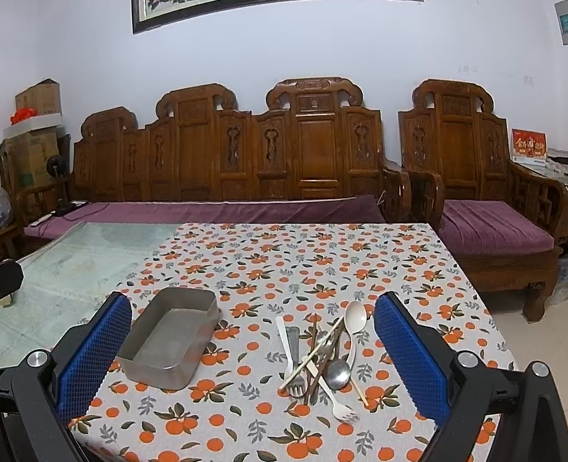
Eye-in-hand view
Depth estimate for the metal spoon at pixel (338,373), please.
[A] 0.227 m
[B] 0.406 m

[B]

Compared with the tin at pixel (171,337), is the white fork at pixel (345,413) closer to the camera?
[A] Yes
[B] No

[A]

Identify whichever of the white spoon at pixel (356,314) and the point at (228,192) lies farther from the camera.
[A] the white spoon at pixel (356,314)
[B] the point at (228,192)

[B]

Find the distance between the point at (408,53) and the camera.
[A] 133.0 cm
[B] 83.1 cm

[A]

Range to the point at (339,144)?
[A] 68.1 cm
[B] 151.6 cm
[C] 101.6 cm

[B]

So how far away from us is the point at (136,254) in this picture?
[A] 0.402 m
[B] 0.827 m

[B]

